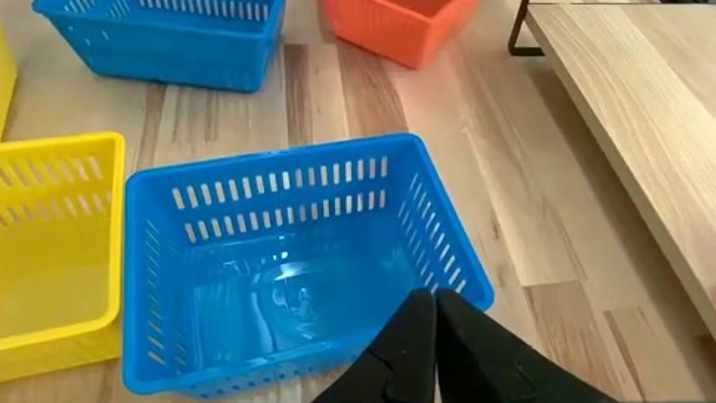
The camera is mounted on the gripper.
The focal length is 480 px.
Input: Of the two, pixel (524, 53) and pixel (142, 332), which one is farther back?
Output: pixel (524, 53)
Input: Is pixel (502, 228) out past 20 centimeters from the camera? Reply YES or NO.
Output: YES
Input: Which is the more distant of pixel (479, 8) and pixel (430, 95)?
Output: pixel (479, 8)
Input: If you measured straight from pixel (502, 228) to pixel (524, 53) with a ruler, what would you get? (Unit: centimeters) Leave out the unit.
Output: 20.3
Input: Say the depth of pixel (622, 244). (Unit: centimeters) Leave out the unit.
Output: 30.0
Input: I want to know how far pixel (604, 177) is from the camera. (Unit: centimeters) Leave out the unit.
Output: 33.9
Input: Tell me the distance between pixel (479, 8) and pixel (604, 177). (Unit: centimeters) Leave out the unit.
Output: 23.1
